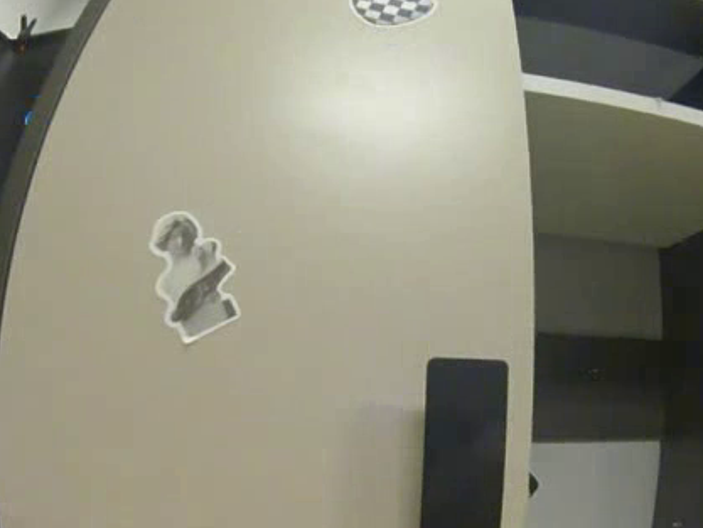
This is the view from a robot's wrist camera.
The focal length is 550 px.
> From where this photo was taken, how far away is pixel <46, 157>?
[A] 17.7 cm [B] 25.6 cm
[B]
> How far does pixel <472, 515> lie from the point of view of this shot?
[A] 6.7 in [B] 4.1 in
[A]
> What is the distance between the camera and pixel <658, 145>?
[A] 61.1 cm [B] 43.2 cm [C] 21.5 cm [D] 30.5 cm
[D]
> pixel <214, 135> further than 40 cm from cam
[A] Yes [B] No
[B]
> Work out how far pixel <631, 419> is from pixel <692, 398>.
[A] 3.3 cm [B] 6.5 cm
[B]
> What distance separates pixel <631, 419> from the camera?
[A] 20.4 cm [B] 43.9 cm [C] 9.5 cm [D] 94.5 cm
[B]
